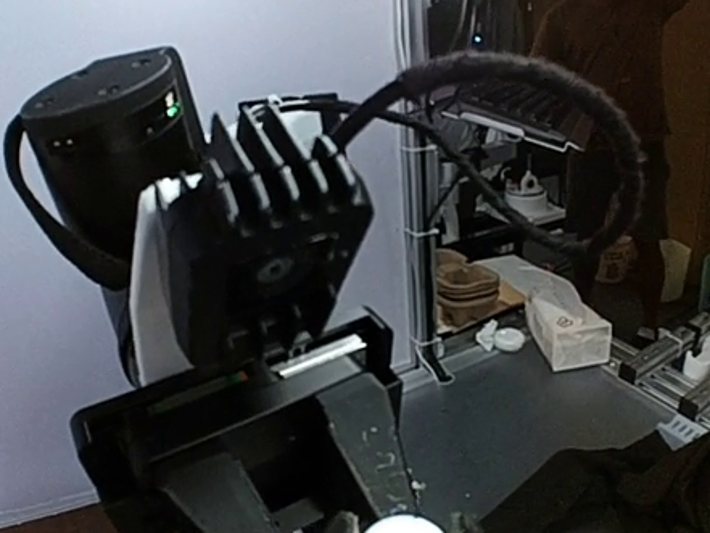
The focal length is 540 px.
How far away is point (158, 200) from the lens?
8.9 cm

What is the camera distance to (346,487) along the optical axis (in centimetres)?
13.5

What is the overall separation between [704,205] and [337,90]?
2377 mm

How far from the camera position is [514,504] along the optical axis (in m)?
0.495

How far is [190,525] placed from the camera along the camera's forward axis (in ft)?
0.382

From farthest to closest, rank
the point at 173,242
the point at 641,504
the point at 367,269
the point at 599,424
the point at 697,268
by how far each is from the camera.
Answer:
the point at 697,268, the point at 367,269, the point at 599,424, the point at 641,504, the point at 173,242

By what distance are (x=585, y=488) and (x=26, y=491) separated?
0.679 m

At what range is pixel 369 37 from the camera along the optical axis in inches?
24.51

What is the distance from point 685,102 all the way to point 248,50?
96.49 inches

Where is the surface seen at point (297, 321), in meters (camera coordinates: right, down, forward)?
(-0.012, 0.012, 0.114)

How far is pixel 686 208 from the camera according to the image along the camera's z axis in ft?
7.712

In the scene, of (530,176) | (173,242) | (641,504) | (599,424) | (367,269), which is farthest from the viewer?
(530,176)

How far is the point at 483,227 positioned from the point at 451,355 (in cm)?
54.5

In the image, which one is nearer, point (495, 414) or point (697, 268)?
point (495, 414)

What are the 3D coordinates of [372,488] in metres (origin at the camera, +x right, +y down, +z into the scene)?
(0.004, 0.055, 0.127)

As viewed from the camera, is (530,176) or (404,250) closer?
(404,250)

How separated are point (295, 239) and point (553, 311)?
0.746m

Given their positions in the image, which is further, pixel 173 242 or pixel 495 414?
pixel 495 414

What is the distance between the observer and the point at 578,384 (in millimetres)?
716

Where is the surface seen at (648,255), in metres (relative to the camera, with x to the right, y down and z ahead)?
(1.442, -0.053, 2.408)

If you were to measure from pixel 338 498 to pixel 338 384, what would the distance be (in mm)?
33

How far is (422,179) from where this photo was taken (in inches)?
27.40

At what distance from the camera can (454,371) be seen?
0.786 meters
